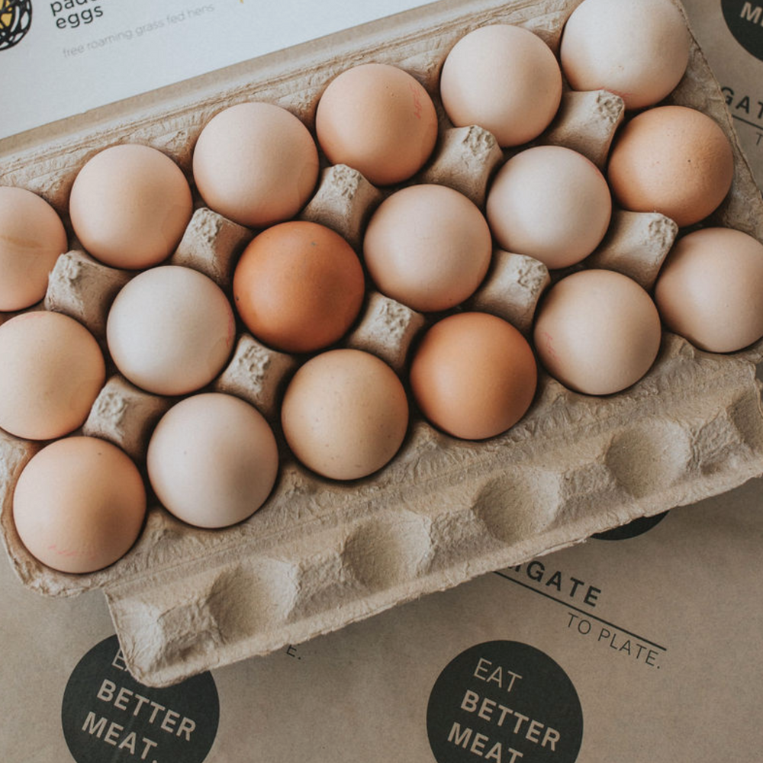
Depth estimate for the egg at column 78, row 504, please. 14.0 in.
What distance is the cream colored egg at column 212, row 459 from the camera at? 14.2 in.
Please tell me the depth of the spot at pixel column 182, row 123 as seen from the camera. 15.8 in.
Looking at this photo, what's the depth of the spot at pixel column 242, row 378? 14.8 in.
